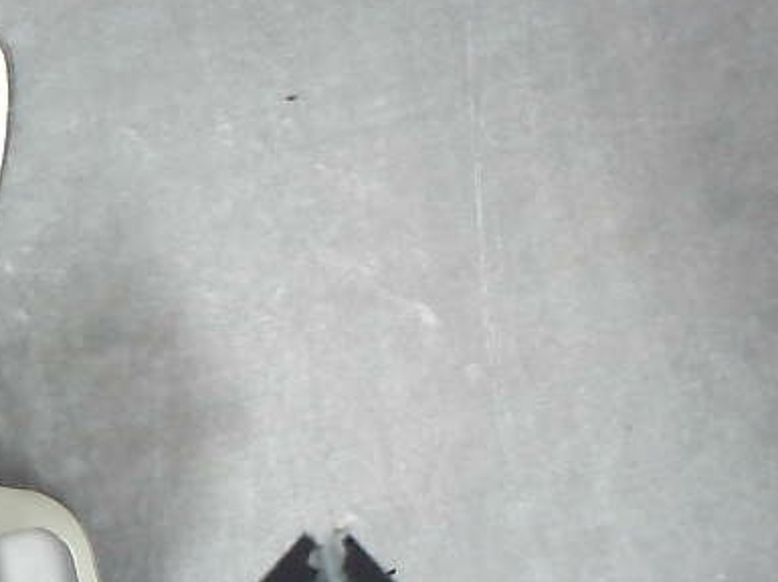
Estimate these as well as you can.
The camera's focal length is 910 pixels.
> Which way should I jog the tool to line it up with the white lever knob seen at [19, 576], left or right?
Looks like left.
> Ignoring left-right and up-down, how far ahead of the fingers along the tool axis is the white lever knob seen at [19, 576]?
The white lever knob seen at [19, 576]: 5.9 in.
